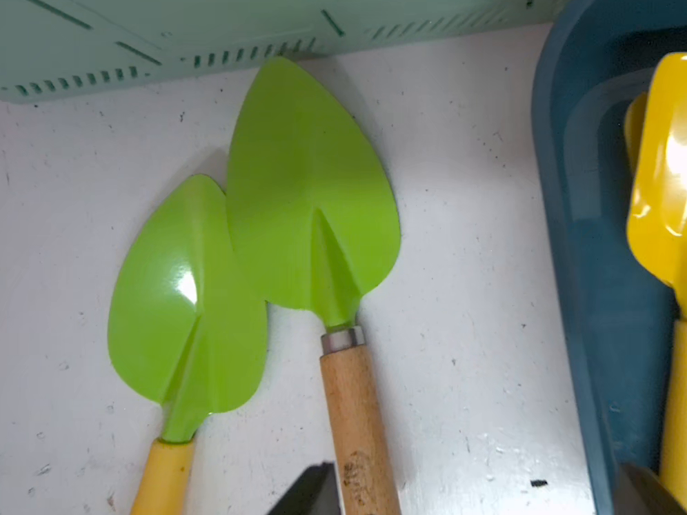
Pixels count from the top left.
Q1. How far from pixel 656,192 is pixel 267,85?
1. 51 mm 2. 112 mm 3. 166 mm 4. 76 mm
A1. 3. 166 mm

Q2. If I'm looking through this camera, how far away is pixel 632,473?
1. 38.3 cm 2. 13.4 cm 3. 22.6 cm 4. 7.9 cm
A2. 4. 7.9 cm

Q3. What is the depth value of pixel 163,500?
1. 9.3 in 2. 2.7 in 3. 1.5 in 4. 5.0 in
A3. 1. 9.3 in

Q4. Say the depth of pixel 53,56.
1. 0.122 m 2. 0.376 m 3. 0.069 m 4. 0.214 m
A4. 4. 0.214 m

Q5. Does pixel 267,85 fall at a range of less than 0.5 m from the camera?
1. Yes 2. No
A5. 1. Yes

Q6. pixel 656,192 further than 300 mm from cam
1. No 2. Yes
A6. 1. No

